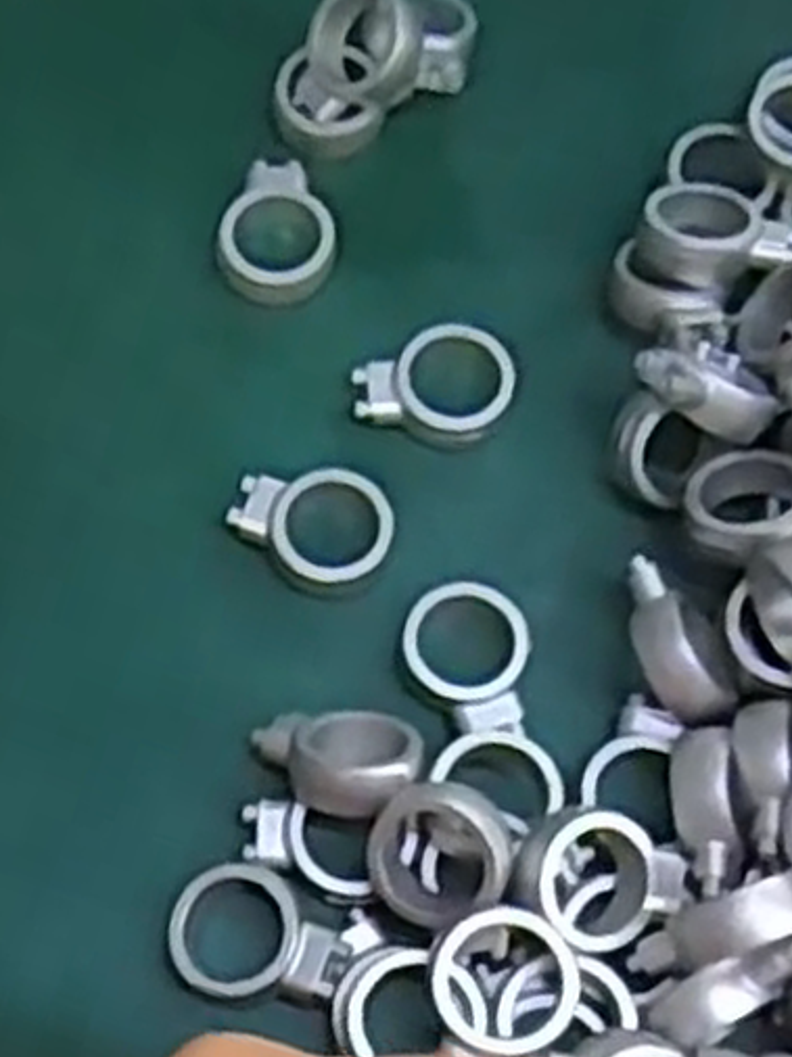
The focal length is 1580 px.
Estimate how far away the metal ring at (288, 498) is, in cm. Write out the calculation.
Edge pixels: (225, 524), (397, 525)
True size ≈ 3.6 cm
Size in the image = √((397 − 225)² + (525 − 524)²) = 172 px
Depth = focal length × true size ÷ size in the image = 1580 × 3.6 ÷ 172 = 33.1 cm
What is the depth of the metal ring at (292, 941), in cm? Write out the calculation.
Edge pixels: (164, 947), (347, 947)
True size ≈ 3.4 cm
Size in the image = 347 − 164 = 183 px
Depth = focal length × true size ÷ size in the image = 1580 × 3.4 ÷ 183 = 29.4 cm
